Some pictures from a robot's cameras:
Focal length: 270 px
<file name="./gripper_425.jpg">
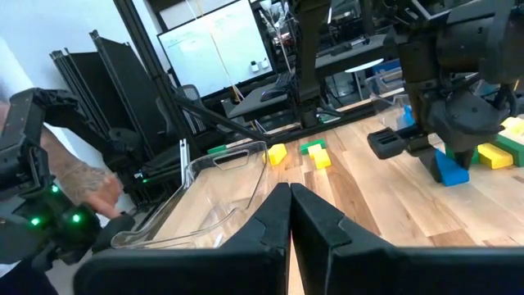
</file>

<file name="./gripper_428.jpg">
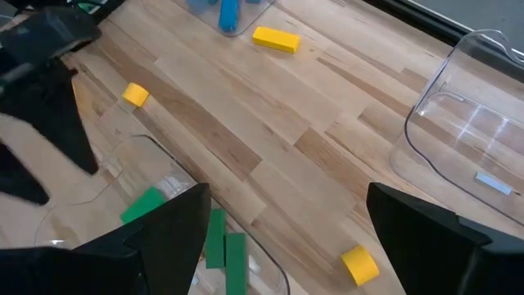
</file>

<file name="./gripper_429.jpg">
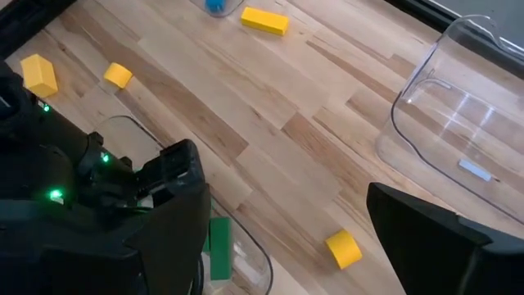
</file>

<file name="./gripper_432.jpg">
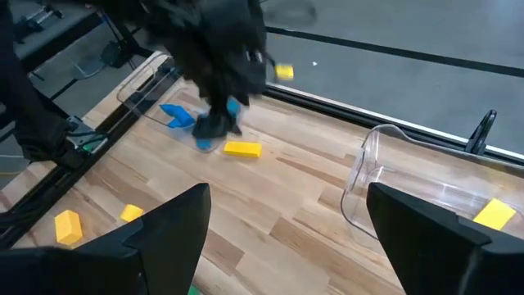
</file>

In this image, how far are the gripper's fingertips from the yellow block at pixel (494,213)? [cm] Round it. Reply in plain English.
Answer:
The separation between the fingertips and the yellow block at pixel (494,213) measures 42 centimeters.
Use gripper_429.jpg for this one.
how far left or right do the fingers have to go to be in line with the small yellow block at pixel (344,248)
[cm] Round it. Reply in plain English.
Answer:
The side offset from the fingertips to the small yellow block at pixel (344,248) works out to 8 centimeters right.
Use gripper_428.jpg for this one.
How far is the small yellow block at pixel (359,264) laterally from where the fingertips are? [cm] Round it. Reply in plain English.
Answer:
The arm's lateral step to align the jaws with the small yellow block at pixel (359,264) is 10 centimeters right.
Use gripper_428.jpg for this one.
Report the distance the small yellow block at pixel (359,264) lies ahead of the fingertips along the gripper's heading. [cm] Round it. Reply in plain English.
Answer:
The small yellow block at pixel (359,264) lies ahead of the gripper tips, along the gripper axis, by 15 centimeters.
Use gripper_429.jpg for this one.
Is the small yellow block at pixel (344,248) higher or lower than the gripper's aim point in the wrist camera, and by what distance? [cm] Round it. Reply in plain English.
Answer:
Viewed through the wrist-mounted camera, the small yellow block at pixel (344,248) is displaced vertically from the gripper's boresight by 17 centimeters down.
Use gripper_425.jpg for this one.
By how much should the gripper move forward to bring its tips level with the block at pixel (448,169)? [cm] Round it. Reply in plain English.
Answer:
Projected onto the approach axis, the distance from the fingertips to the block at pixel (448,169) comes to 23 centimeters.
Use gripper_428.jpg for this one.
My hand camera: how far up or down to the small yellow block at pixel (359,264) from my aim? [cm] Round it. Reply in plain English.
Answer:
In the eye-in-hand camera, the up/down gap between the gripper's aim and the small yellow block at pixel (359,264) is 18 centimeters down.
